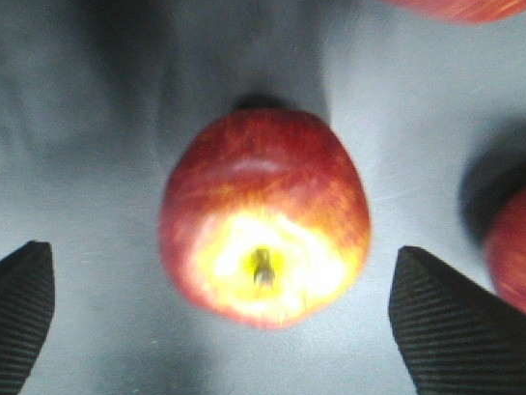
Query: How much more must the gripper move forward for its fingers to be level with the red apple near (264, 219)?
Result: about 0.027 m
